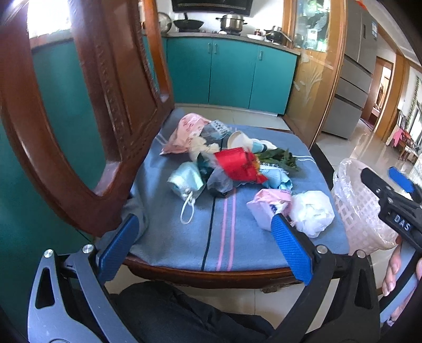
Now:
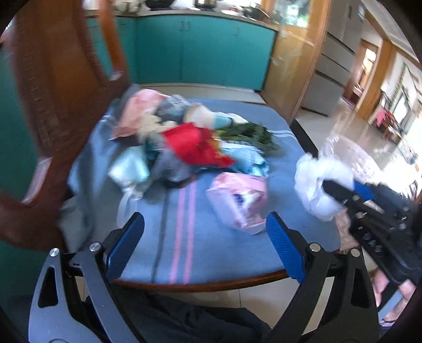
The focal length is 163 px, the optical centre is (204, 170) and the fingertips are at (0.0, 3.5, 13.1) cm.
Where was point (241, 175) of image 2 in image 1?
[274, 190]
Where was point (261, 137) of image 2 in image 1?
[287, 160]
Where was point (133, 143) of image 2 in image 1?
[187, 159]
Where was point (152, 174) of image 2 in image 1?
[205, 185]
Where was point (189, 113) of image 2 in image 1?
[231, 138]
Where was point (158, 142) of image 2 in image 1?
[210, 160]
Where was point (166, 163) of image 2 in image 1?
[217, 177]
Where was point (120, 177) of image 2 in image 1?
[180, 185]
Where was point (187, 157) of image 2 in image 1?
[232, 173]
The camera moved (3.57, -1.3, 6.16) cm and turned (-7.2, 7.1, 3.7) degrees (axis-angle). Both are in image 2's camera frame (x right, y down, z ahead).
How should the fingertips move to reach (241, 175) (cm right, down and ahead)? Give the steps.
Same point in image 1: (274, 190)
Lens distortion: too large to triangulate
Depth by eye ≈ 17.6 cm
Right of the camera = (x - centre x) · depth / focal length = (241 - 204) · 17.6 / 163 = 4.0 cm
Down from the camera = (y - centre y) · depth / focal length = (175 - 170) · 17.6 / 163 = 0.5 cm
Offset = (right, down, depth) - fingertips = (4.0, 0.5, 17.6) - (0.0, 3.5, 13.1) = (4.0, -3.0, 4.5) cm
Is that point where the fingertips would close? no
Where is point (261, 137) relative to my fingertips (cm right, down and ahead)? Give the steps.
Same point in image 1: (287, 160)
Lens distortion: small
With the camera's turn undone = (287, 160) rotated by (7.2, -7.1, -3.7) degrees = (263, 136)
Shift in x = 263 - 261 = 2 px, too small to triangulate
Depth by eye ≈ 24.8 cm
Right of the camera ≈ 9.2 cm
Down from the camera ≈ -5.3 cm
Offset = (right, down, depth) - fingertips = (9.2, -5.3, 24.8) - (0.0, 3.5, 13.1) = (9.2, -8.8, 11.7) cm
Is that point where the fingertips would close? no
